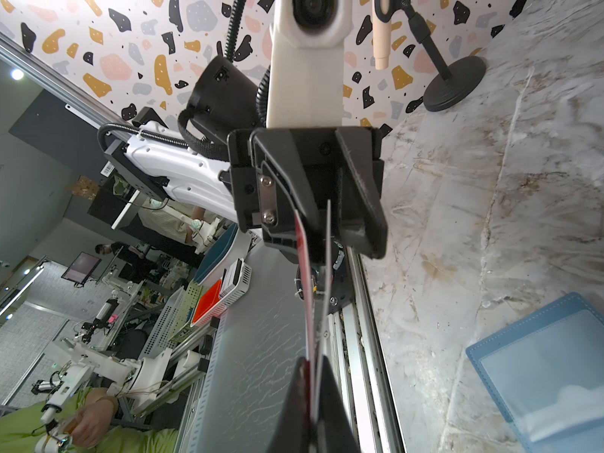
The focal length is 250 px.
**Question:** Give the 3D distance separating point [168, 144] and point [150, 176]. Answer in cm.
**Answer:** 8.6 cm

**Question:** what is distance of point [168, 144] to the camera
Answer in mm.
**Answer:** 341 mm

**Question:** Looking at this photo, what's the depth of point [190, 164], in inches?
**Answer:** 12.7 in

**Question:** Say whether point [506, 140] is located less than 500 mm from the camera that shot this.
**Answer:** Yes

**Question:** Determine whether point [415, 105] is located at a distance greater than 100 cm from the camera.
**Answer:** No

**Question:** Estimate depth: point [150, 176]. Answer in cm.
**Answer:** 39.8 cm

